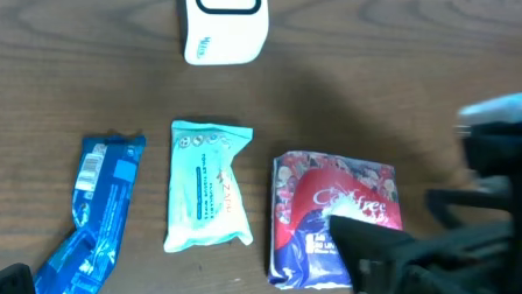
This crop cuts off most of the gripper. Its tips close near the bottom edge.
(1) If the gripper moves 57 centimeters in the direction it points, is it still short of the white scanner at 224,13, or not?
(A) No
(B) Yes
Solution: A
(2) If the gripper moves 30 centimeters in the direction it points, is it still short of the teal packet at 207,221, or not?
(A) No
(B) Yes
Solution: A
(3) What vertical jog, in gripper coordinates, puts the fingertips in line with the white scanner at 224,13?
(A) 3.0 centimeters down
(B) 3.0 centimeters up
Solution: B
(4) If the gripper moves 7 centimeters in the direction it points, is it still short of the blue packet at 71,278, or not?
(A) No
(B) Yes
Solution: B
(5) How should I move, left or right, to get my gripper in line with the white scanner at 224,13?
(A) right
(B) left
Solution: A
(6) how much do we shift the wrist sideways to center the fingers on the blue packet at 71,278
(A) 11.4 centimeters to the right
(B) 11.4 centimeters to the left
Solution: B
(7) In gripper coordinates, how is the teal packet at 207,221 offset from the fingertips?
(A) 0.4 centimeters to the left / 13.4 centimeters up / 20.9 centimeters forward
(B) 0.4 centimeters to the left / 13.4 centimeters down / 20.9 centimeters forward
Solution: B
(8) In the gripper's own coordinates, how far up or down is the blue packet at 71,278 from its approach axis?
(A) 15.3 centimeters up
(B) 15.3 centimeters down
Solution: B
